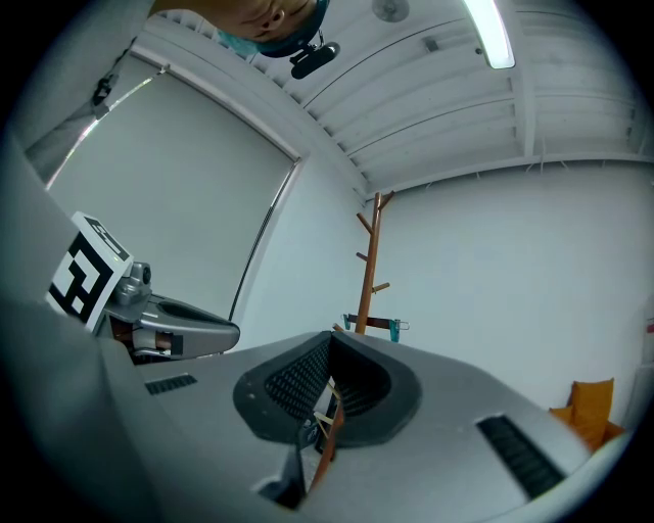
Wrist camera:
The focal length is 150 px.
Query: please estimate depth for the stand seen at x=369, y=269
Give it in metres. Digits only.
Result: 0.51
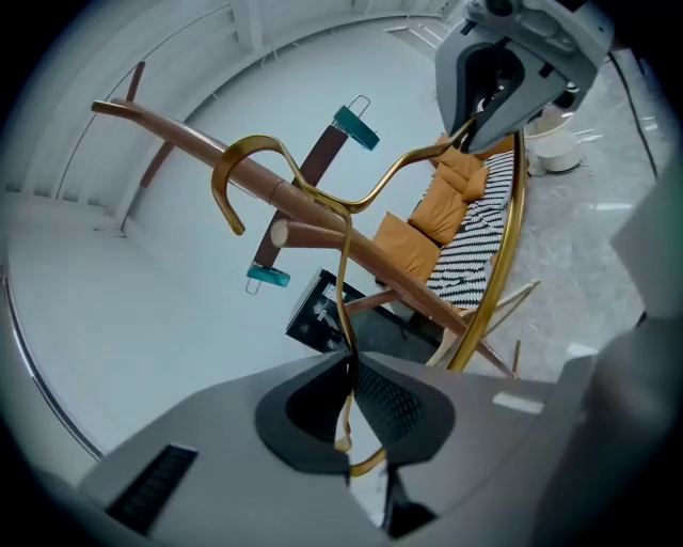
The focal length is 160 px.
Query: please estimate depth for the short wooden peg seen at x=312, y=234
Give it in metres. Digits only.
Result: 0.11
